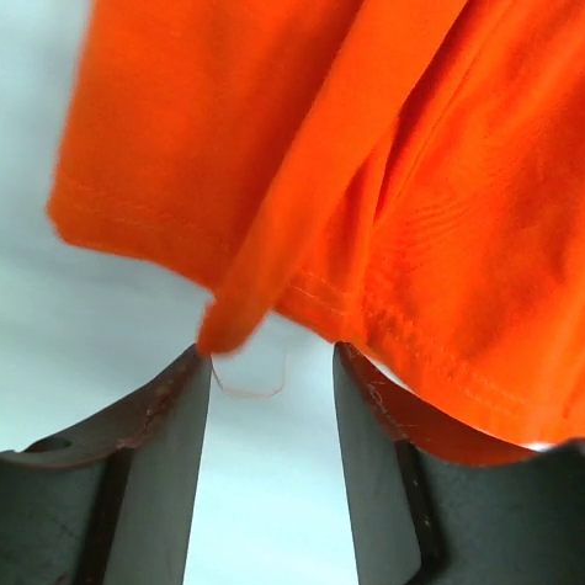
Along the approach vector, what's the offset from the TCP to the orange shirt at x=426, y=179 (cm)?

3.0 cm

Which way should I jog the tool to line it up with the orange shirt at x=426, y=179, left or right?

Right

